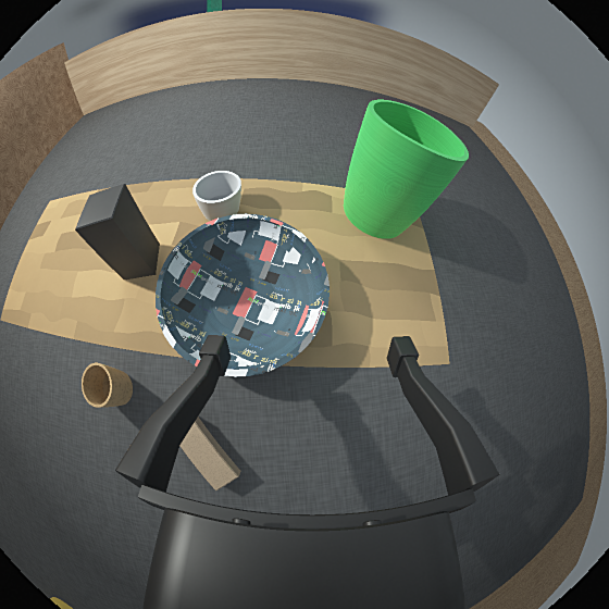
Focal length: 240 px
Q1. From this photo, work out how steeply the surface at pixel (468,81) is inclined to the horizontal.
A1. Around 90 deg

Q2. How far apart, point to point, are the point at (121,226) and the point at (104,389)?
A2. Around 13 centimeters

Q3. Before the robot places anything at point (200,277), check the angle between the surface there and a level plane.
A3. Around 26 deg

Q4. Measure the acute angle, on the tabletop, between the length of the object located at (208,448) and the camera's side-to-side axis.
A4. Around 51 deg

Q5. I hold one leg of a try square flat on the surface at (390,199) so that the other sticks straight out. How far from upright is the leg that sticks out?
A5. Around 86 deg

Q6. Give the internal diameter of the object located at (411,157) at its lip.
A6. Around 8 centimeters

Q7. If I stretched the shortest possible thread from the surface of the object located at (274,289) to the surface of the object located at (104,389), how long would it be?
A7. Around 5 centimeters

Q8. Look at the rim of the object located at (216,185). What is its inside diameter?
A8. Around 4 centimeters

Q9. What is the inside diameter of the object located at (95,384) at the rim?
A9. Around 3 centimeters

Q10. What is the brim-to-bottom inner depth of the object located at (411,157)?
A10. Around 11 centimeters

